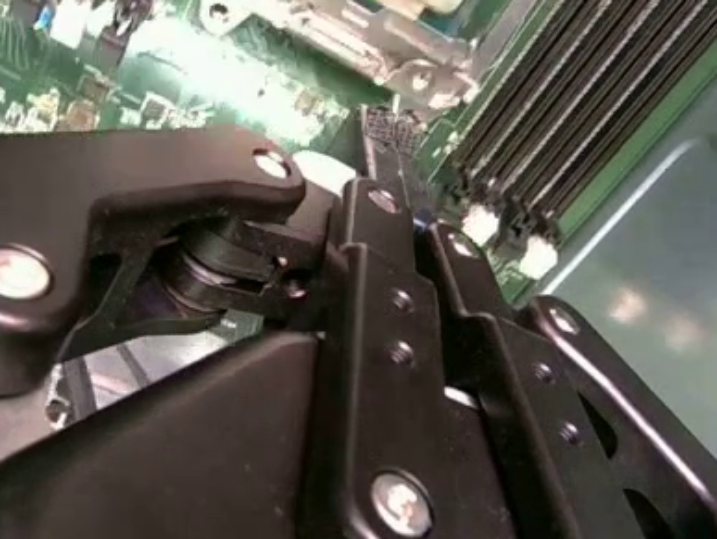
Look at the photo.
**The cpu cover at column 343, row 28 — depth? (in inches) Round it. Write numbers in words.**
seven inches

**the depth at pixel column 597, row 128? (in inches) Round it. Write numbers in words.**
eight inches

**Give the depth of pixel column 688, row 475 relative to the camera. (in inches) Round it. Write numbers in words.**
four inches

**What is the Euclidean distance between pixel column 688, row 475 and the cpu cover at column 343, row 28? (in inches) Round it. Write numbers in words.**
five inches

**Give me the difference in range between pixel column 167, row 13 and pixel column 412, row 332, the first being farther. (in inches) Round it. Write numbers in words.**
three inches

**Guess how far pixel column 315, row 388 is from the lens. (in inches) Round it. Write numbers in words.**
three inches

